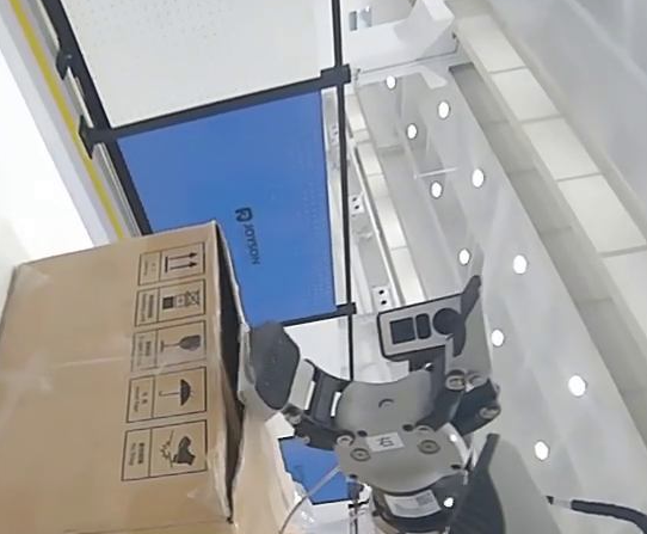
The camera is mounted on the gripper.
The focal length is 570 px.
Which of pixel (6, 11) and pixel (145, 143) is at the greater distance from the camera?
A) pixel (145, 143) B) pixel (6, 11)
A
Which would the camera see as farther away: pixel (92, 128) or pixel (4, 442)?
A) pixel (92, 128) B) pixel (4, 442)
A
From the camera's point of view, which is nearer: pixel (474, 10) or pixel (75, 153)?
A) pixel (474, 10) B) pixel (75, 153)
B
